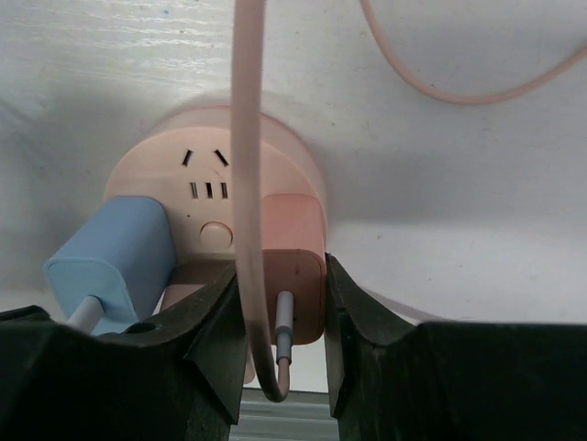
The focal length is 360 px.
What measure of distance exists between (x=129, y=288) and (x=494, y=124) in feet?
0.56

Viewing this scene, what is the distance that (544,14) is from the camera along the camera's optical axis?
0.14 metres

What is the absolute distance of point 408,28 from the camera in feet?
0.48

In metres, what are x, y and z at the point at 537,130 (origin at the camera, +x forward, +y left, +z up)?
(0.168, -0.112, 0.041)

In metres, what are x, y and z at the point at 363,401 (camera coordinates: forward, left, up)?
(0.067, -0.012, -0.034)

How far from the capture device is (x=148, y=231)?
0.454ft

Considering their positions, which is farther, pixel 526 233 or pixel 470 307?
pixel 470 307

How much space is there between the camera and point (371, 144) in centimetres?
17.1

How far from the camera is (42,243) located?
196mm

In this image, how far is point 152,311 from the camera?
0.464 feet

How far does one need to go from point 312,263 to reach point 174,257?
74 millimetres

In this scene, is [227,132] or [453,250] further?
[453,250]

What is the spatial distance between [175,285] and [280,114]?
8.8 cm

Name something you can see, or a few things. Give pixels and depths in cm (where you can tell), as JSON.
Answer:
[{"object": "blue plastic charger block", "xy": [115, 256], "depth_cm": 12.0}, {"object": "round pink plastic socket hub", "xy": [215, 169], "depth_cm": 14.3}, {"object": "pink cable", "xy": [246, 110]}, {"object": "pink square plastic plug", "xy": [295, 262], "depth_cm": 11.9}]

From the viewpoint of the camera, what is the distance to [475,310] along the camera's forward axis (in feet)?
0.74

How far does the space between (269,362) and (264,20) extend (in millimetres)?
128

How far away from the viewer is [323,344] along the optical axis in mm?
238

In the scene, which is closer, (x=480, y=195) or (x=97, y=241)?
(x=97, y=241)
